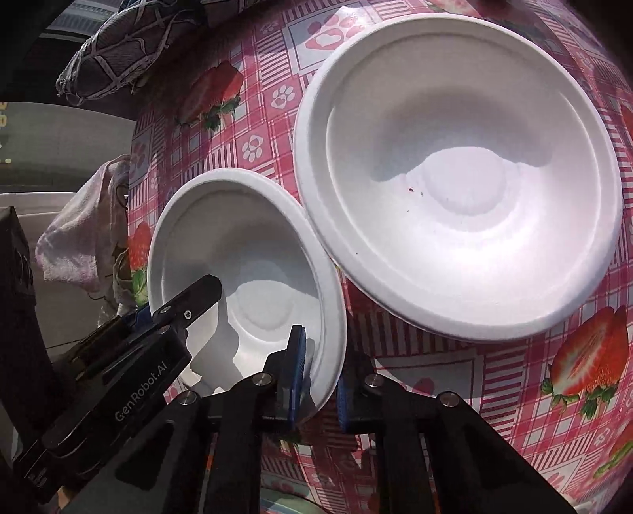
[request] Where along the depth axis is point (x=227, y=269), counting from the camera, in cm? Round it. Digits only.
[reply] 14
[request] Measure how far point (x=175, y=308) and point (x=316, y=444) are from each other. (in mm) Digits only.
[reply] 125
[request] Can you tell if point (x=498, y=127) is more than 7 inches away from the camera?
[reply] no
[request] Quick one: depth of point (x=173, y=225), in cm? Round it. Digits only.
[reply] 12
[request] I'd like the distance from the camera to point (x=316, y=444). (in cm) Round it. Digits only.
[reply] 13
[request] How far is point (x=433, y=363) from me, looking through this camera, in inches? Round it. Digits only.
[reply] 4
